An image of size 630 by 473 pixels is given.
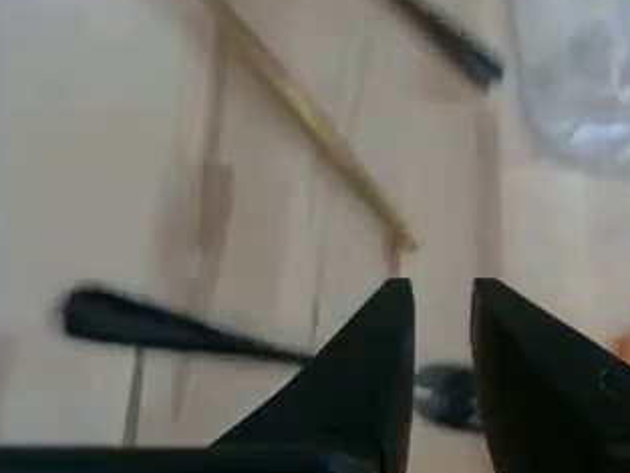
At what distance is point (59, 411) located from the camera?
0.659 feet

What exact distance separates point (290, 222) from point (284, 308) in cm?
3.1

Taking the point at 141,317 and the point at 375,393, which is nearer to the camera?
the point at 375,393

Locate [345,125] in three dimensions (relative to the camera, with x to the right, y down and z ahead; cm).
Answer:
(1.2, -4.3, 25.4)

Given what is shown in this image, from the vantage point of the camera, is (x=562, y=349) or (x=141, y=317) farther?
(x=141, y=317)

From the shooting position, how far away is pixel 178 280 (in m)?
0.220

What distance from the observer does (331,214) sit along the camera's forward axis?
24.2 centimetres

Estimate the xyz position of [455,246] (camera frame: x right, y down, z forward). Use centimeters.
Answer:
(5.6, 0.4, 25.3)

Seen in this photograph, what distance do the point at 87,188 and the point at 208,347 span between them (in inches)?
2.53

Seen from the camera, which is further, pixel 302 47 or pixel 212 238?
pixel 302 47

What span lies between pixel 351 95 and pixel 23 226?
0.409 feet

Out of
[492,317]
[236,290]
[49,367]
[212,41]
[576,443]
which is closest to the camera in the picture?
[576,443]

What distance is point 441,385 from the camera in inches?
9.15

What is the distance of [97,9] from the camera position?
238 millimetres

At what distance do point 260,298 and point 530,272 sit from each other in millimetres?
110

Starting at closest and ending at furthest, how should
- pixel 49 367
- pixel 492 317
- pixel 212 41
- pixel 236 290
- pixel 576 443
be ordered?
pixel 576 443, pixel 492 317, pixel 49 367, pixel 236 290, pixel 212 41

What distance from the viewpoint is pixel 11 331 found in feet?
0.666

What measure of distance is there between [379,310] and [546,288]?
0.188 meters

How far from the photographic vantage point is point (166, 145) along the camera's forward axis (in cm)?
23.1

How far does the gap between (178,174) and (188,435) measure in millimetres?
85

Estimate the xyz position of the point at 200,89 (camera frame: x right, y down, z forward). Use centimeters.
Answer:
(-4.1, -5.3, 24.1)

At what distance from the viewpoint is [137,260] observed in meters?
0.218

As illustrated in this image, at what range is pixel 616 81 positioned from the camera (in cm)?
30.4
